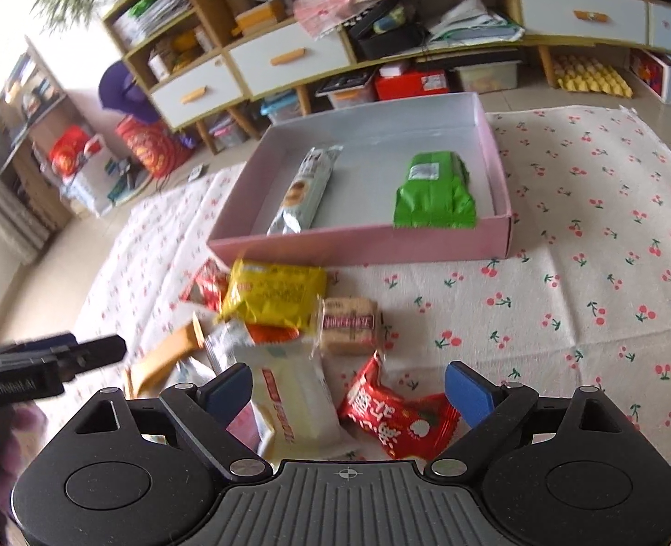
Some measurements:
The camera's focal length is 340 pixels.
is the green pouch at [434, 194] further away than 10 cm from cam
1) No
2) Yes
2
What is the Euclidean distance between the pink box at [362, 243] and the white packet at [295, 393]?
1) 24.2 cm
2) 11.8 cm
2
the yellow bag at [275, 293] further from lens than the long white biscuit pack at [305, 192]
1) Yes
2) No
2
Which has the larger depth value, the red packet at [394, 416] or the white packet at [295, 393]?
1) the red packet
2) the white packet
2
What's the extra depth of the pink box at [362, 243] beyond the spot at [634, 372]?
1) 17.9 cm
2) 6.1 cm
3) 10.4 cm
3
How far is the tan biscuit pack at [351, 326] from me, looking through this camera?
1) 22.8 cm
2) 46.2 cm
1
Out of the spot at [96, 179] and the spot at [438, 397], which is closer in?
1) the spot at [96, 179]
2) the spot at [438, 397]
2
Give me the depth of the spot at [178, 246].
1) 40.0 cm
2) 18.3 cm
1
